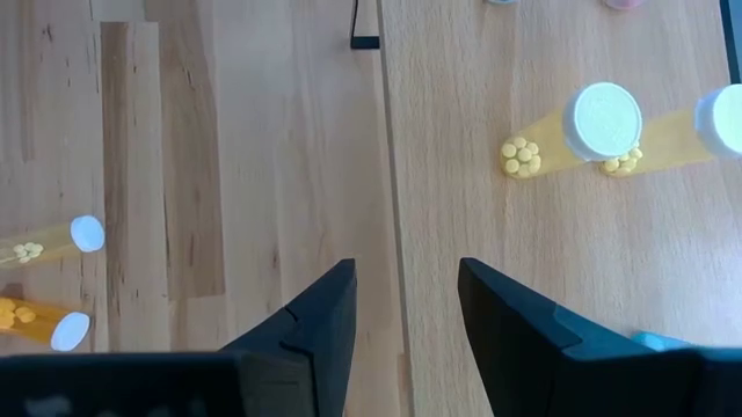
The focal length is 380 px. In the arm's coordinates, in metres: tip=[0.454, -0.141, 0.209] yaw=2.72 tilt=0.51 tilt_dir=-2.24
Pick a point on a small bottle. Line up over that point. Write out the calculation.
Small bottle: at (588, 132)
Spot straight below the gripper: (358, 263)
Gap right in the image ≈ 0.061 m
Gap up in the image ≈ 0.047 m
Image right, in the arm's axes = (cos(yaw), sin(yaw)) = (cos(2.72), sin(2.72)) = (-0.912, 0.409)
Image up, in the arm's axes = (-sin(yaw), cos(yaw)) = (-0.409, -0.912)
Move = gap right × image right + gap up × image up = 0.061 × (-0.912, 0.409) + 0.047 × (-0.409, -0.912) = (-0.075, -0.018) m
New position = tip + move = (0.454, -0.141) + (-0.075, -0.018) = (0.379, -0.159) m
Distance to move = √((-0.075)² + (-0.018)²) = 0.077 m
Lined up to begin with (within 0.02 m)? 0.077 ≥ 0.02, so no
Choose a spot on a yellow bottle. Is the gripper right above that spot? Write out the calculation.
Yellow bottle: at (693, 134)
Spot straight below the gripper: (358, 263)
Gap right in the image ≈ 0.110 m
Gap up in the image ≈ 0.050 m
Image right, in the arm's axes = (cos(yaw), sin(yaw)) = (cos(2.72), sin(2.72)) = (-0.912, 0.409)
Image up, in the arm's axes = (-sin(yaw), cos(yaw)) = (-0.409, -0.912)
Move = gap right × image right + gap up × image up = 0.110 × (-0.912, 0.409) + 0.050 × (-0.409, -0.912) = (-0.121, -0.001) m
New position = tip + move = (0.454, -0.141) + (-0.121, -0.001) = (0.333, -0.142) m
Distance to move = √((-0.121)² + (-0.001)²) = 0.121 m
Lined up (within 0.02 m)? 0.121 ≥ 0.02, so no
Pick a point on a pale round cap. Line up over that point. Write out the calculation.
Pale round cap: at (71, 330)
Spot straight below the gripper: (358, 263)
Gap right in the image ≈ -0.207 m
Gap up in the image ≈ -0.048 m
Image right, in the arm's axes = (cos(yaw), sin(yaw)) = (cos(2.72), sin(2.72)) = (-0.912, 0.409)
Image up, in the arm's axes = (-sin(yaw), cos(yaw)) = (-0.409, -0.912)
Move = gap right × image right + gap up × image up = -0.207 × (-0.912, 0.409) + (-0.048) × (-0.409, -0.912) = (0.208, -0.041) m
New position = tip + move = (0.454, -0.141) + (0.208, -0.041) = (0.662, -0.182) m
Distance to move = √(0.208² + (-0.041)²) = 0.212 m
Lined up to begin with (within 0.02 m)? 0.212 ≥ 0.02, so no
